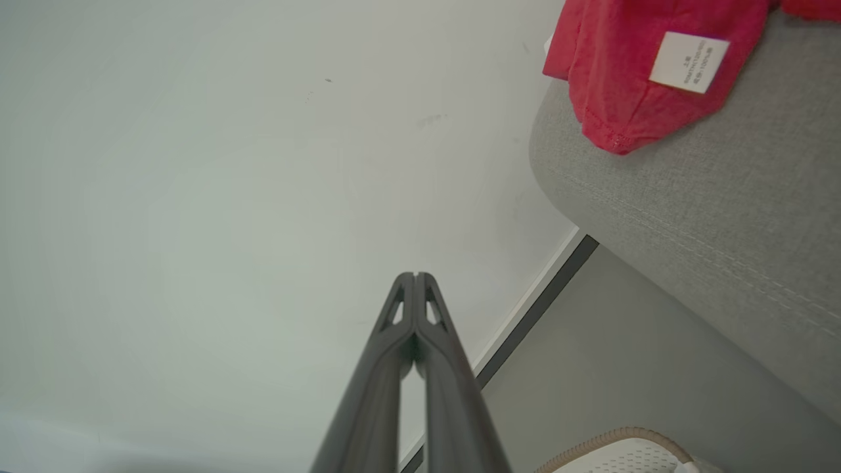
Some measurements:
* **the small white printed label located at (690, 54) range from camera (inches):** 6.4
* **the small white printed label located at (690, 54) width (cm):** 3.1
